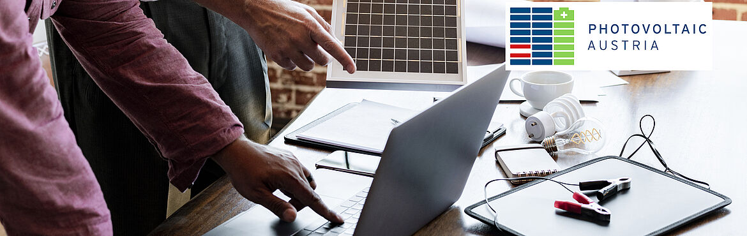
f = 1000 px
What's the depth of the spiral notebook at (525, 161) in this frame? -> around 1.31 m
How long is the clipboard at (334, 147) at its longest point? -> around 0.31 m
